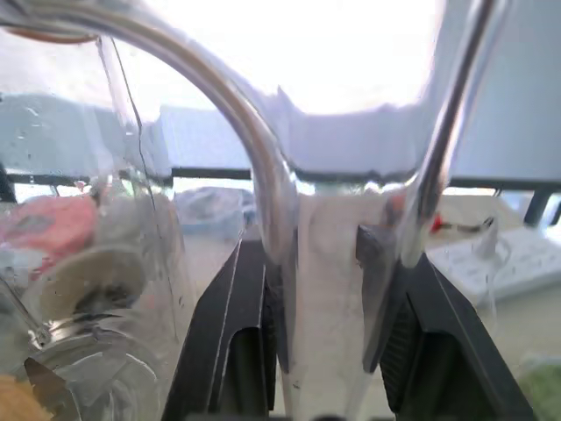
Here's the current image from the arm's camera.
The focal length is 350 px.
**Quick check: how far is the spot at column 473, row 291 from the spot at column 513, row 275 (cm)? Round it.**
around 6 centimetres

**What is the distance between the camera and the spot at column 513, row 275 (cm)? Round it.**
around 41 centimetres

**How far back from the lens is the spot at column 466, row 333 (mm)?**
around 62 millimetres

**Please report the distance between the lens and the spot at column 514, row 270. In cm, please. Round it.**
around 41 centimetres

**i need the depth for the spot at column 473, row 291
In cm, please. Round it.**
around 39 centimetres

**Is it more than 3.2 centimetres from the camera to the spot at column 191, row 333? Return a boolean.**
true

